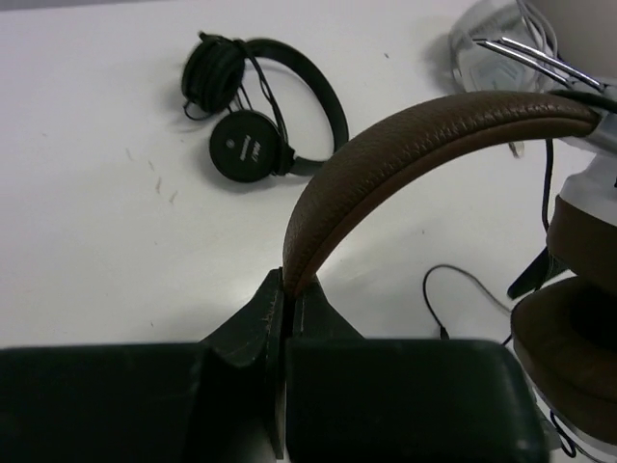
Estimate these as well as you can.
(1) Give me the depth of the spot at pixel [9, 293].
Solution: around 28.1 cm
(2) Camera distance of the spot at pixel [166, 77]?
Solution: around 39.1 cm
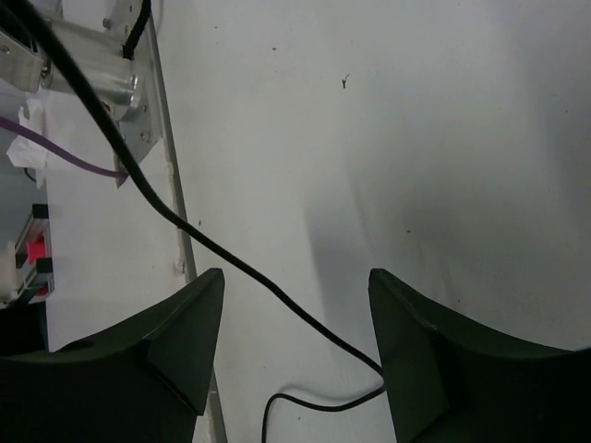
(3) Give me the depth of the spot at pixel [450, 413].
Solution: around 7.2 cm
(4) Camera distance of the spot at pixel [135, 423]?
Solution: around 7.0 cm
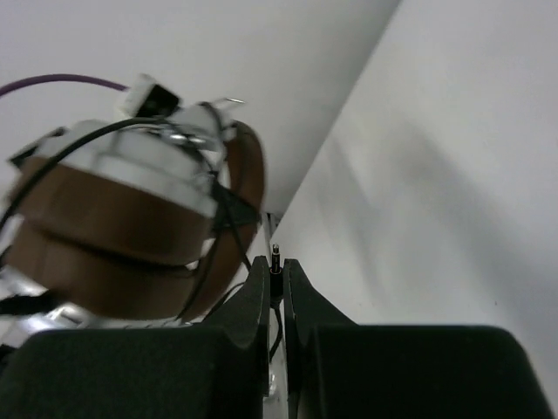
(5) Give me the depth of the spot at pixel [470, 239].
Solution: around 28.0 cm
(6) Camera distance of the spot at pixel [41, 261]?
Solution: around 15.9 cm
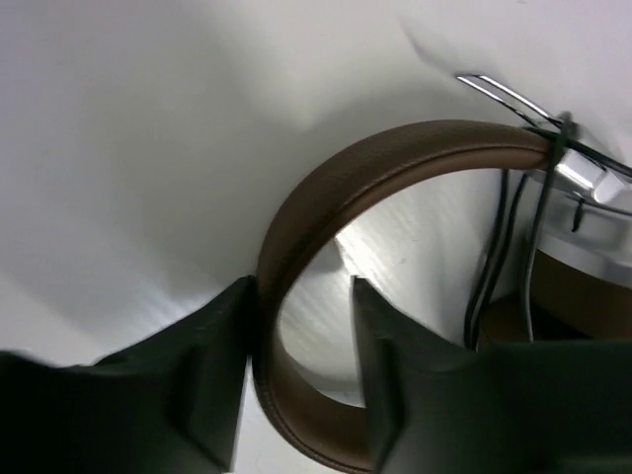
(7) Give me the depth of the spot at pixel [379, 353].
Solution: around 8.2 cm
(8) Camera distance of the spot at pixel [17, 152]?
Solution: around 11.7 cm
